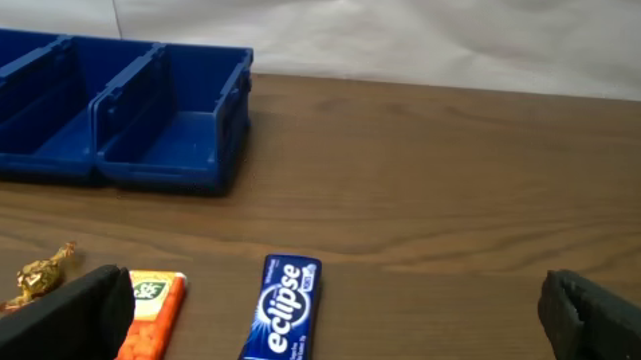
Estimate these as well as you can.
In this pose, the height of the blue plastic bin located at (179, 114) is 8 centimetres.
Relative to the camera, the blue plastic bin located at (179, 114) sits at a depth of 49 centimetres.
